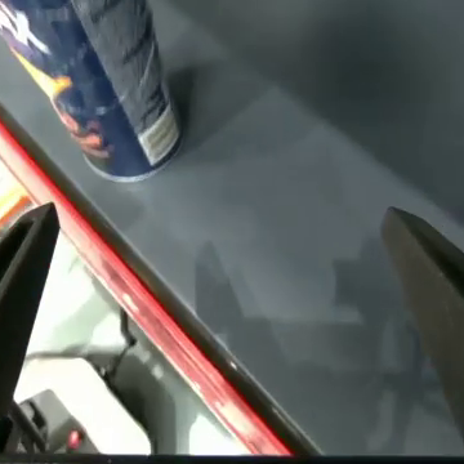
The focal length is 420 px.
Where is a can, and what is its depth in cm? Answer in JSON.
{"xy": [81, 43], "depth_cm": 17.1}
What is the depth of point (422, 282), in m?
0.10
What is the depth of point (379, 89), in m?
0.28
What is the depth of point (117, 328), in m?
1.15
